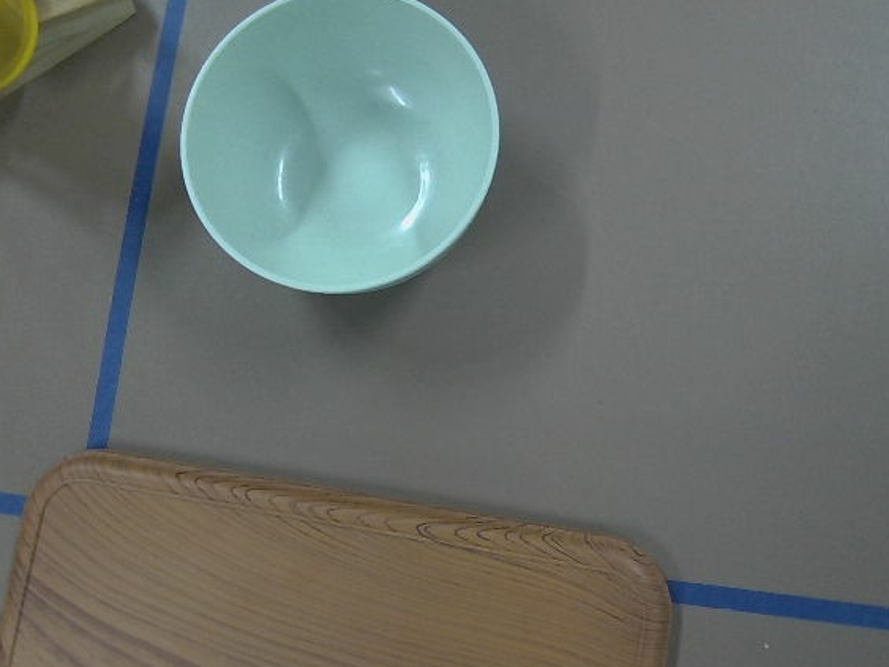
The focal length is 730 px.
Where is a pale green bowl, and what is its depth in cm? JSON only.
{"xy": [341, 116], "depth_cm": 35.7}
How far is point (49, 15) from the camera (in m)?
0.36
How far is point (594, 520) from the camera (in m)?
0.34
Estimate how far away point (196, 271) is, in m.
0.36
